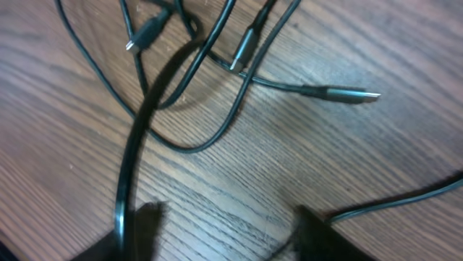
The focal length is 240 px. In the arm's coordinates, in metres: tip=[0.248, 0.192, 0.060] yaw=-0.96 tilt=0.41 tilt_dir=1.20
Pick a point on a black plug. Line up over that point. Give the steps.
Black plug: at (147, 35)
Going straight down, the gripper lands at: (254, 170)
Error right in the image: about -0.081 m
Error up in the image: about 0.097 m
Image right, in the arm's axes = (cos(yaw), sin(yaw)) = (cos(-0.96), sin(-0.96)) = (0.574, -0.819)
Image up, in the arm's axes = (-sin(yaw), cos(yaw)) = (0.819, 0.574)
Move = error right * image right + error up * image up = -0.081 * (0.574, -0.819) + 0.097 * (0.819, 0.574) = (0.033, 0.122) m
Goal = tip + move = (0.248, 0.192) + (0.033, 0.122) = (0.281, 0.314) m
Length of the move = sqrt(0.033^2 + 0.122^2) = 0.126 m
Already lined up (within 0.02 m)? 0.126 >= 0.02, so no
